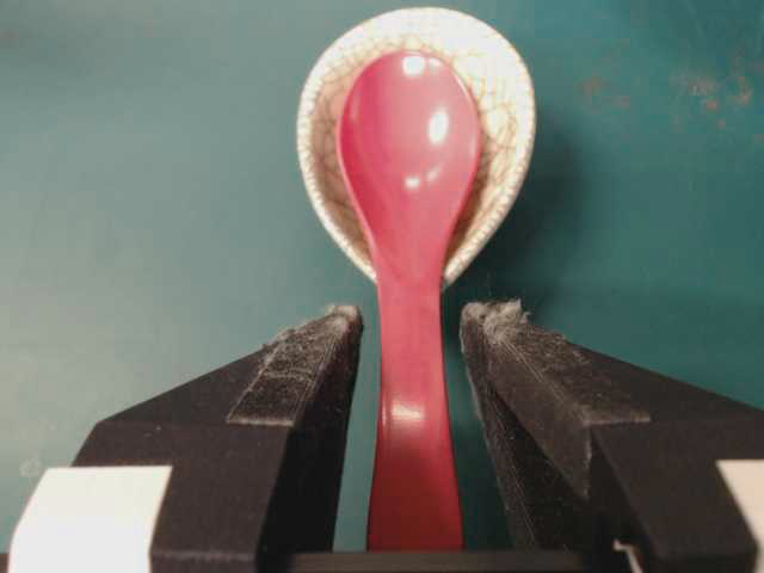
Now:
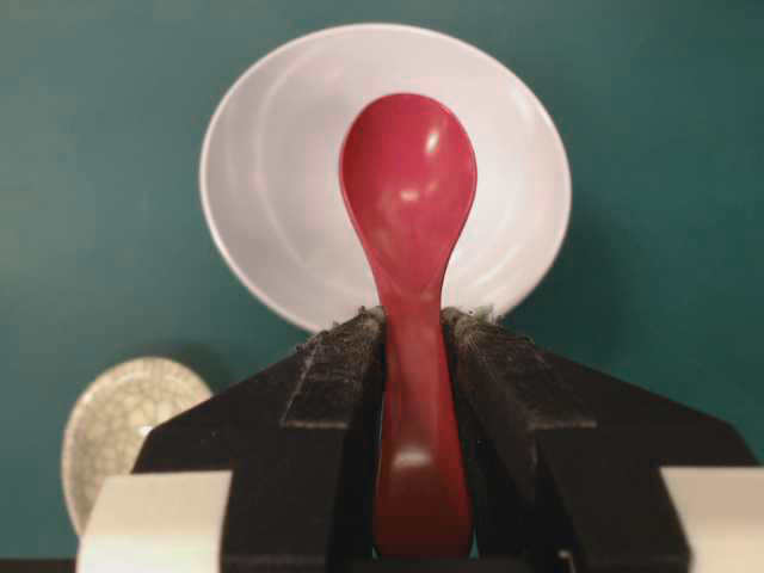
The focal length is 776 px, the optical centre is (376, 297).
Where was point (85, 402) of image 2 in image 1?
[325, 62]
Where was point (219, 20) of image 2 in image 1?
out of view
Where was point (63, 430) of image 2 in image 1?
[289, 145]
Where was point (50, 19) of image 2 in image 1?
out of view
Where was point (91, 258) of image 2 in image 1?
out of view
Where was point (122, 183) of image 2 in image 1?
out of view
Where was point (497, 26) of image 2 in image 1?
out of view
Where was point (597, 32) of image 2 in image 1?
out of view
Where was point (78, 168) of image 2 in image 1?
out of view
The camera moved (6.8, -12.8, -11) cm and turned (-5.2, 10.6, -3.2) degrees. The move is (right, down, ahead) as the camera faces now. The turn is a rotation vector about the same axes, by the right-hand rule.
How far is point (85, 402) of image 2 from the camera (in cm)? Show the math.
Same point in image 1: (325, 62)
Lens distortion: small
Without the rotation = (325, 62) rotated by (5.2, -10.6, 3.2) degrees = (189, -32)
Shift in y = -32 - 402 = -434 px
Pixels from centre = -32 - 297 = -329 px
Depth = (focal length * move down - pixels from centre * move ahead) / shift = (776 * (-12.8) - (-329) * (-11)) / (-434) = (-9932.8 - 3619) / (-434) = -13551.8 / (-434) = 31.2 cm
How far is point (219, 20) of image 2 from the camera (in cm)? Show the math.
Same point in image 1: out of view, so can't triangulate
Depth: about 42.7 cm
